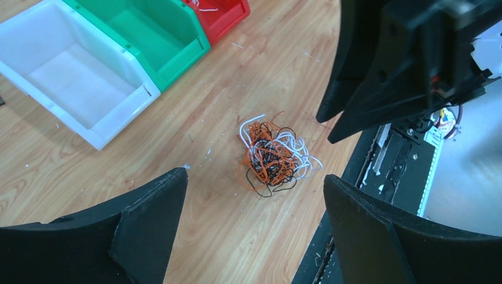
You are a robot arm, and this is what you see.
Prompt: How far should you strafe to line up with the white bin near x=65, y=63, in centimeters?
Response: 30.1 centimeters left, approximately.

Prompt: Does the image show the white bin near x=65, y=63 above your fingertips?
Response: Yes.

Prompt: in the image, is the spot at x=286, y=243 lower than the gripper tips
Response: Yes.

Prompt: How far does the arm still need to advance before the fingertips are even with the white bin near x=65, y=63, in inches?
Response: That'd be 10.3 inches.

